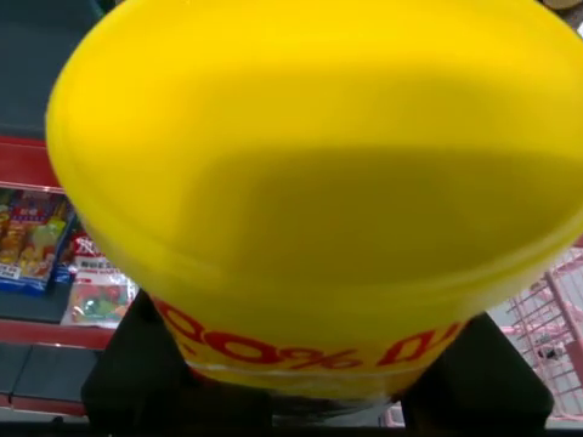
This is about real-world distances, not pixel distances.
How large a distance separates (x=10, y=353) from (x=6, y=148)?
0.883m

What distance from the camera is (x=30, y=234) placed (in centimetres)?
64.4

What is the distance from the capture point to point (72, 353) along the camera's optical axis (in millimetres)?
939

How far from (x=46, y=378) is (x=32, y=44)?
85.6cm

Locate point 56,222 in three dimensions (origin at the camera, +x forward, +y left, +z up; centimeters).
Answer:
(66.6, 41.0, -0.8)

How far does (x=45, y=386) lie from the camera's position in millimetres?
899

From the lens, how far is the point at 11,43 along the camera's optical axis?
0.342 metres

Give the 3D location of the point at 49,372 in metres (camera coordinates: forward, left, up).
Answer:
(0.915, 0.583, -0.370)

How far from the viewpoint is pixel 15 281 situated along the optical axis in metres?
0.601

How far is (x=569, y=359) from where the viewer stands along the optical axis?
1.721ft

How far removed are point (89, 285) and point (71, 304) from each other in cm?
3.9

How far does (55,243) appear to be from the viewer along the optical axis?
647 millimetres

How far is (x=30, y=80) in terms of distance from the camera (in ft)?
1.025

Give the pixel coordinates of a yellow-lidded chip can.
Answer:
[334, 158]

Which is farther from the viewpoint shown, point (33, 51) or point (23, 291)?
point (23, 291)

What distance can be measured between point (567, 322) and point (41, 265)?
0.757 m
